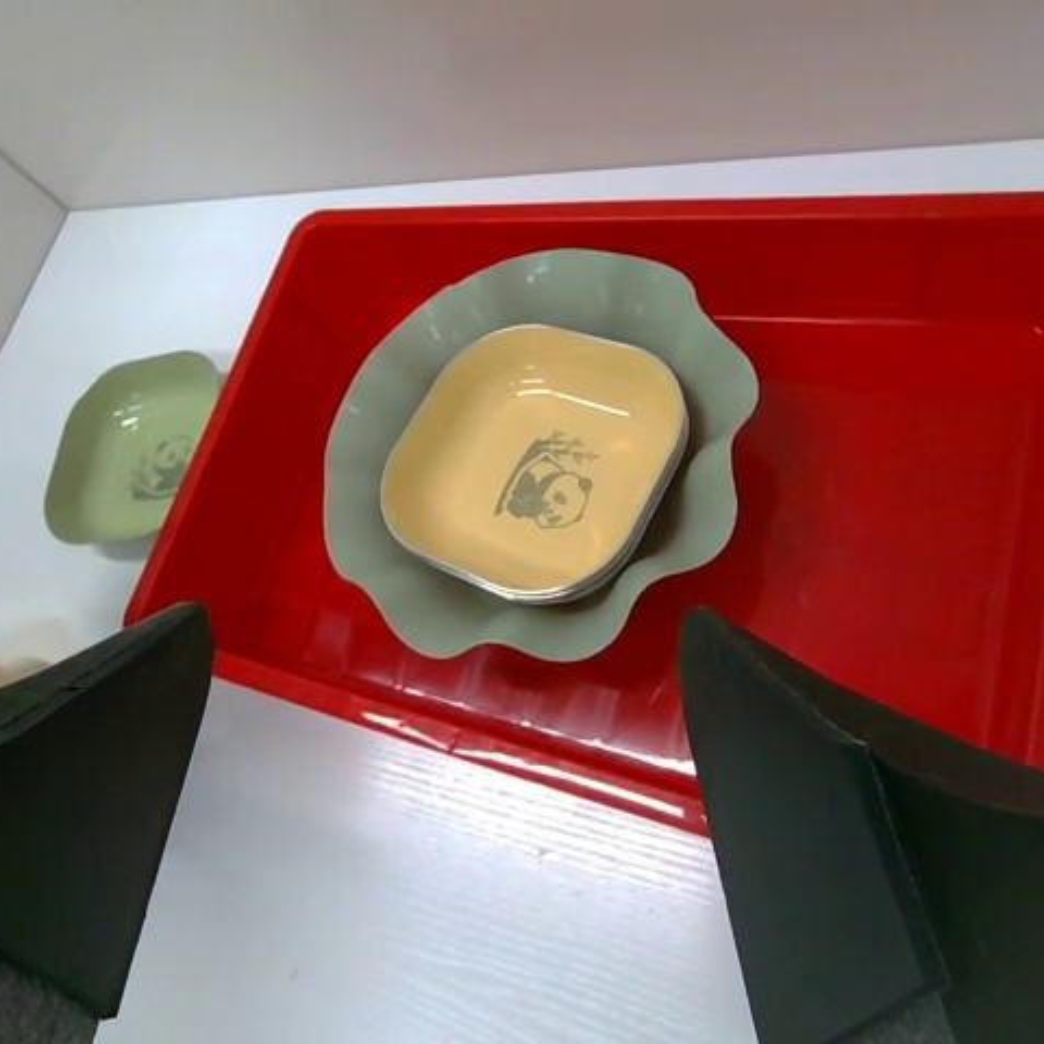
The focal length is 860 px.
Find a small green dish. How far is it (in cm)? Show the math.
Position in the image: (133, 429)
Edge pixels: (85, 543), (164, 355)
Apparent size = √((164 − 85)² + (543 − 355)²) = 204 px
Physical size ≈ 14.6 cm
Depth = focal length × physical size ÷ apparent size = 860 × 14.6 ÷ 204 = 61.5 cm
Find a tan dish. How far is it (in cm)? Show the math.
Position in the image: (533, 462)
Edge pixels: (471, 581), (596, 337)
Apparent size = √((596 − 471)² + (581 − 337)²) = 274 px
Physical size ≈ 14.3 cm
Depth = focal length × physical size ÷ apparent size = 860 × 14.3 ÷ 274 = 44.9 cm
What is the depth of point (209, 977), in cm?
45.2
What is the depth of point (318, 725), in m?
0.485
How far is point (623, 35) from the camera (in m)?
0.463
